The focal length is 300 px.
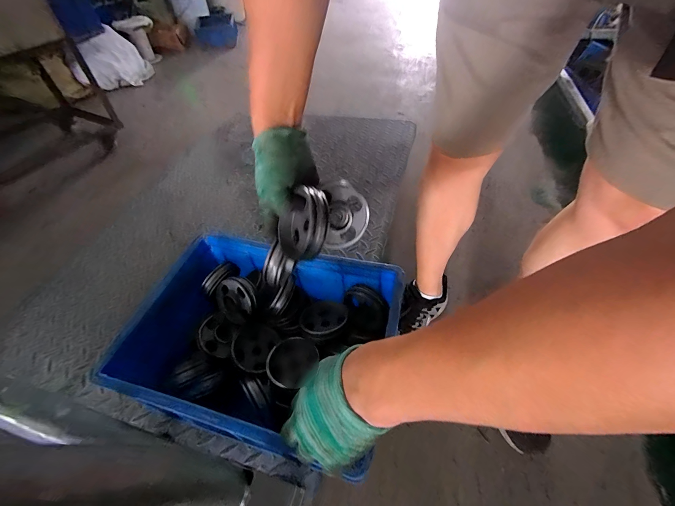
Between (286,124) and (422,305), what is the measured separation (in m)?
0.517

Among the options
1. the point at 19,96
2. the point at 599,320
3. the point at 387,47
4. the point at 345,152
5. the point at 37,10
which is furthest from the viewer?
the point at 387,47

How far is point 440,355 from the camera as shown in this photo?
0.611 ft

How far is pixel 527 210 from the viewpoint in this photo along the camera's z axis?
3.422 feet

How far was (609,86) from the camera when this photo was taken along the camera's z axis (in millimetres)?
381

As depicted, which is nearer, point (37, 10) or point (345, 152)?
point (345, 152)

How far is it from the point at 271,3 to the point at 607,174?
1.431 feet

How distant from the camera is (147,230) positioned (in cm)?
79.8

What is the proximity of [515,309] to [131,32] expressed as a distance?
2.753m

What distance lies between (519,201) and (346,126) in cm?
67.0

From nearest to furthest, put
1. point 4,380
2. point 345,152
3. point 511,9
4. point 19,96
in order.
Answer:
point 511,9 < point 4,380 < point 345,152 < point 19,96

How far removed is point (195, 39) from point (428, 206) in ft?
8.490

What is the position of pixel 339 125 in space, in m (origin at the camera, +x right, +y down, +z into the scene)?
(0.009, -0.464, 1.097)

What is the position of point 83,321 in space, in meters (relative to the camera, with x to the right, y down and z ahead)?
(-0.527, 0.143, 0.628)

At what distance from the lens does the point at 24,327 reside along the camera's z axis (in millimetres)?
605

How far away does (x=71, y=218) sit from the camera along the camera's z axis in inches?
42.38

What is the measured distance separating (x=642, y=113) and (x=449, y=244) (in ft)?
1.144

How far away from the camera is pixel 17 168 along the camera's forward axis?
1351mm

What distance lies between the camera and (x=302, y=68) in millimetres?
358

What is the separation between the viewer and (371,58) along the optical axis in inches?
81.50

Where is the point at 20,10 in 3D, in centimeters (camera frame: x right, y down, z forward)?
(-111.8, -85.7, 106.5)

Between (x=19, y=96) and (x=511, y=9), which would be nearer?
(x=511, y=9)

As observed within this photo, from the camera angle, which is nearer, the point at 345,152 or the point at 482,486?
the point at 482,486
